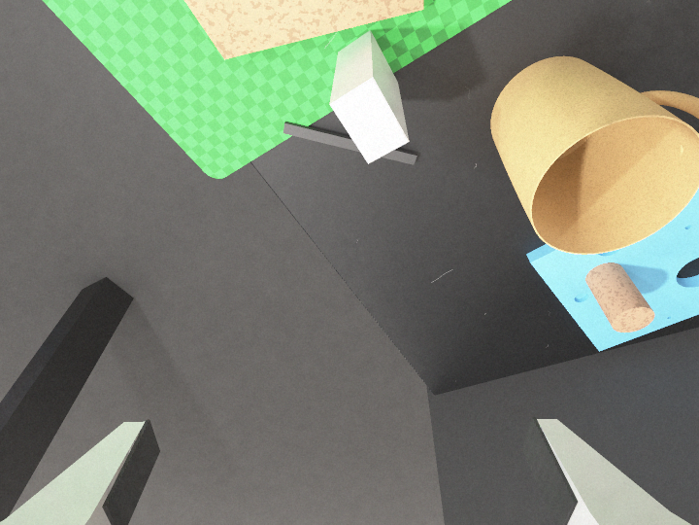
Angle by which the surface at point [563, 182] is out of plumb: 3 degrees
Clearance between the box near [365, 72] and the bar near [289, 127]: 34 millimetres
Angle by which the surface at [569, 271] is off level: 0 degrees
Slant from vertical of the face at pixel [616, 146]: 2 degrees
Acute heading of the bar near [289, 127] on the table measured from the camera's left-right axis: 14 degrees
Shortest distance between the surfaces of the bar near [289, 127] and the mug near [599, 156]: 66 millimetres
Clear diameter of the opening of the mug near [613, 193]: 97 millimetres
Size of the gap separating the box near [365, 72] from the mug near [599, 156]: 81 millimetres
